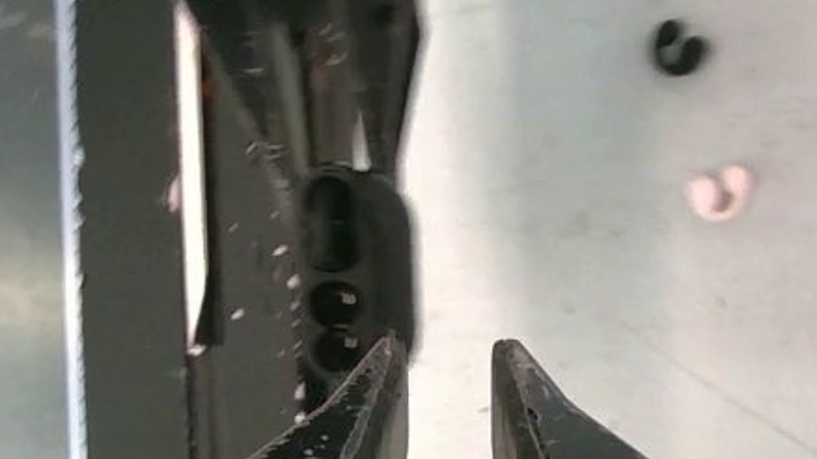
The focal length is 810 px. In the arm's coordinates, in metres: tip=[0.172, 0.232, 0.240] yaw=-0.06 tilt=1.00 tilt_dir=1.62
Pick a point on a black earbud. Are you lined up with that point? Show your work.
Black earbud: pixel (683, 49)
Spot straight below the gripper: (541, 350)
Error right in the picture ≈ 0.069 m
Error up in the picture ≈ 0.136 m
Picture right, in the arm's axes = (cos(yaw), sin(yaw)) = (cos(-0.06), sin(-0.06)) = (0.998, -0.060)
Picture up, in the arm's axes = (-sin(yaw), cos(yaw)) = (0.060, 0.998)
Move = error right * picture right + error up * picture up = 0.069 * (0.998, -0.060) + 0.136 * (0.060, 0.998) = (0.077, 0.132) m
New position = tip + move = (0.172, 0.232) + (0.077, 0.132) = (0.249, 0.364) m
Length of the move = sqrt(0.077^2 + 0.132^2) = 0.153 m
Lined up (within 0.02 m)? 0.153 >= 0.02, so no
